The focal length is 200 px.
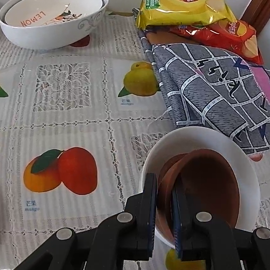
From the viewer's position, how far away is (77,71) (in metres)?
0.262

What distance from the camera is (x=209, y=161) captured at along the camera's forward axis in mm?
127

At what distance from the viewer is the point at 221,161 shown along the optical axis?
0.125 m

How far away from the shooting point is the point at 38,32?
214 millimetres

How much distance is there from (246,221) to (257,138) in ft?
0.481

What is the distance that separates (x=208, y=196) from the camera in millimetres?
131

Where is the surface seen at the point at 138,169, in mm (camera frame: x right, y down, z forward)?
(3, 38, 215)

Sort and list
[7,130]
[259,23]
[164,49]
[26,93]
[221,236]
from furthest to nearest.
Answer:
[259,23] → [164,49] → [26,93] → [7,130] → [221,236]

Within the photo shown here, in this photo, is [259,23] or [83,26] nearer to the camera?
[83,26]

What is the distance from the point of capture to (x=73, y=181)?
194mm

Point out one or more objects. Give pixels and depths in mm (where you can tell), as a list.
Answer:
- terracotta bowl [206,189]: 132 mm
- folded grey checked cloth [226,96]
- lace-patterned tablecloth [64,111]
- white bowl [242,160]: 179 mm

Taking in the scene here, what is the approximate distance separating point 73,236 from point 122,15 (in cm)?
43.3

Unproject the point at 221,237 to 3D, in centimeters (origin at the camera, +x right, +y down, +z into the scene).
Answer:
(3.1, 3.9, 6.1)

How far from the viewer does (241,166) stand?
179 mm

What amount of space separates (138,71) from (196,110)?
11.5cm

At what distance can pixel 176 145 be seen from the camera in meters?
0.180

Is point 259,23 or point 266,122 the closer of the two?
point 266,122

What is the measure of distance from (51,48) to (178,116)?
0.217 meters
